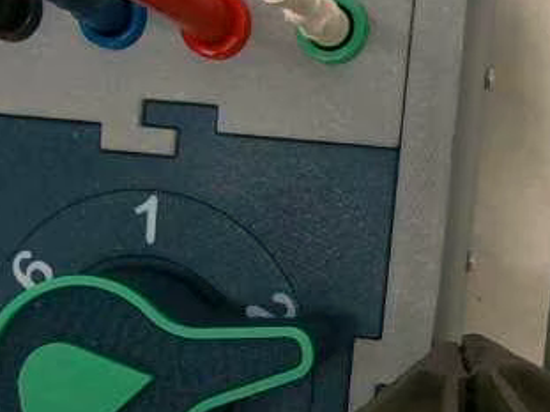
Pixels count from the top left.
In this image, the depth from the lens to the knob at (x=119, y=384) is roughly 5.7 inches.
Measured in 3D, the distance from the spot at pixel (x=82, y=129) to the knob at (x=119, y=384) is 2.1 inches.
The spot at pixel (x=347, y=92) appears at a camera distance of 5.7 inches.
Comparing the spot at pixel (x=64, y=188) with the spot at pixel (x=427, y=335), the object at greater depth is the spot at pixel (x=64, y=188).
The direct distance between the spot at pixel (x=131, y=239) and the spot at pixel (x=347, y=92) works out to 2.1 inches.
